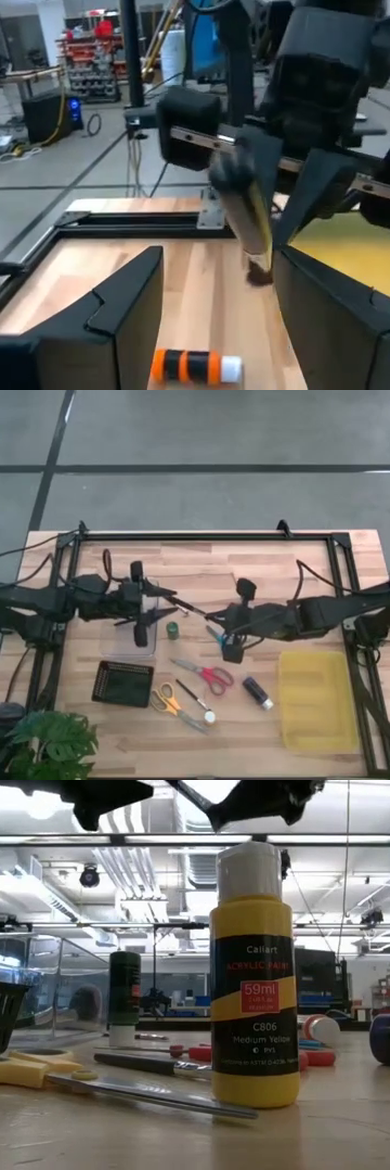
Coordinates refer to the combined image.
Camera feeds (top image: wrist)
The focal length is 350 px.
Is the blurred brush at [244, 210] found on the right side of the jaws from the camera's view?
Yep.

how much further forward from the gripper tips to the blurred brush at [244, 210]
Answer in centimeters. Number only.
2.7

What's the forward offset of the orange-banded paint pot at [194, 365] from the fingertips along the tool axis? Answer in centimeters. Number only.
20.4

